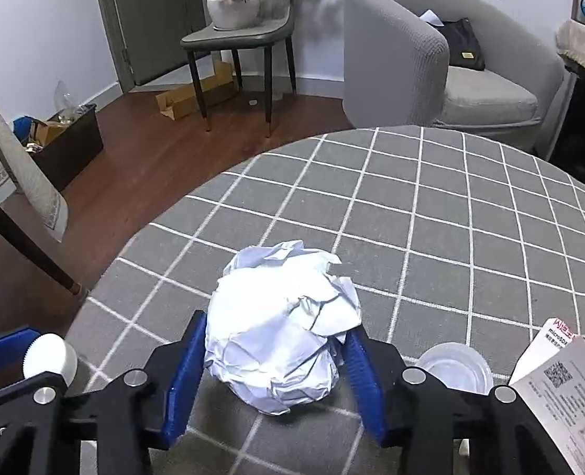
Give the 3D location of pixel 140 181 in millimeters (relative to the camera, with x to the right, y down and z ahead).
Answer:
(-583, -215, 1124)

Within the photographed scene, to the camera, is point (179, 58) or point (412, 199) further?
point (179, 58)

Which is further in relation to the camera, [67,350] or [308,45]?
[308,45]

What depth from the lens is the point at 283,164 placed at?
23.6cm

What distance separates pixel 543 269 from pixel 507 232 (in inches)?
1.46

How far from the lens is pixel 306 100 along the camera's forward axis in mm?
1512

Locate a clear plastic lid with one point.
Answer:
(453, 363)

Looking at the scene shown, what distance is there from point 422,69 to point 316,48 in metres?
0.94

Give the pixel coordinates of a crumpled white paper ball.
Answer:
[280,340]

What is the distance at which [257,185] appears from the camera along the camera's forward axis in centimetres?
22.0

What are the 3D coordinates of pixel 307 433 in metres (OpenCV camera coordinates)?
(0.007, 0.079, 0.113)

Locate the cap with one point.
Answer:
(47,356)

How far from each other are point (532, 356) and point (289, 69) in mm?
1567

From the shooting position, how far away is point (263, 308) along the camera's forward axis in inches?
4.03

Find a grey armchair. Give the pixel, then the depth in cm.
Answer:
(432, 52), 57.9 cm

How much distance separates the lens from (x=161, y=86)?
1.89m

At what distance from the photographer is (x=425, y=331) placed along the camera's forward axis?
142 mm

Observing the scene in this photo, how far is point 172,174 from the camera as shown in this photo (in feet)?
3.74

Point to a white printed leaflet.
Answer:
(584,413)

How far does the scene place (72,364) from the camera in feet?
0.38

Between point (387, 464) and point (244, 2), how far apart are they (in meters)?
1.36
